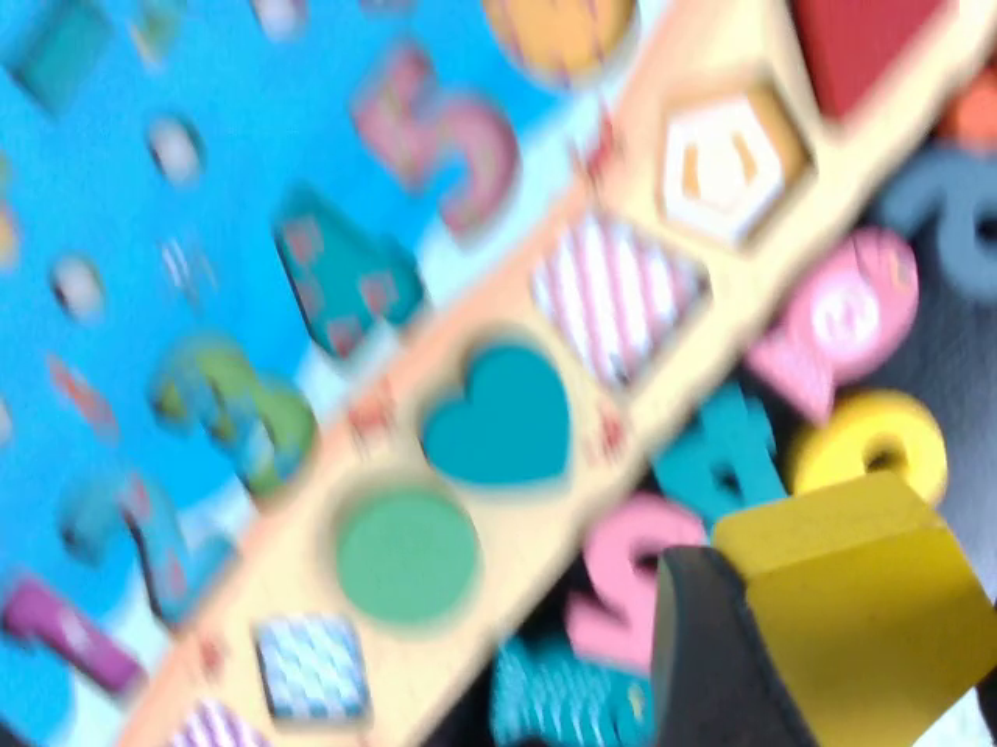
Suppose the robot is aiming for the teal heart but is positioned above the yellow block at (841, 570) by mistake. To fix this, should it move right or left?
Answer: left
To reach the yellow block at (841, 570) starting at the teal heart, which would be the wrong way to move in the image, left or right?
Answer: left
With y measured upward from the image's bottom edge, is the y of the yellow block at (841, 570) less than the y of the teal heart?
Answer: yes
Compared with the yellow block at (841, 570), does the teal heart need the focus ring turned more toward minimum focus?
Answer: no
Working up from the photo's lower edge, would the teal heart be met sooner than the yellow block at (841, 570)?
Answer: no
